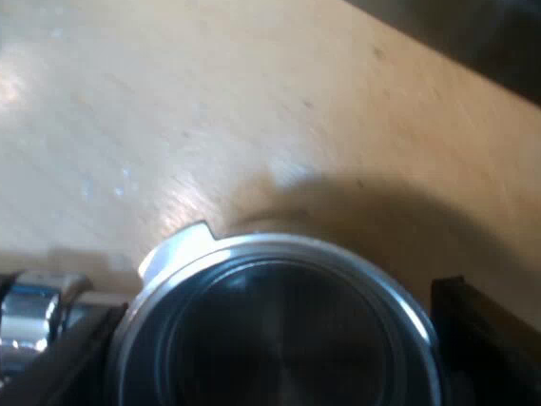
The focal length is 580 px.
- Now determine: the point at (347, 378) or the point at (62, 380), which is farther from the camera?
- The point at (347, 378).
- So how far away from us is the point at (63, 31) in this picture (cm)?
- Approximately 13.0 cm.
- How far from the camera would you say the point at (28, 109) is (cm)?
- Approximately 13.4 cm.
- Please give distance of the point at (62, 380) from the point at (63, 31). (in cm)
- Approximately 8.2 cm.
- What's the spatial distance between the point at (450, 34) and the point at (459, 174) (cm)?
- Approximately 2.8 cm.
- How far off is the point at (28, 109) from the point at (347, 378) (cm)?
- Approximately 9.3 cm.
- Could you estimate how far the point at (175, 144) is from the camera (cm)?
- Approximately 12.9 cm.
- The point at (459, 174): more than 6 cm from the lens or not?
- Yes.
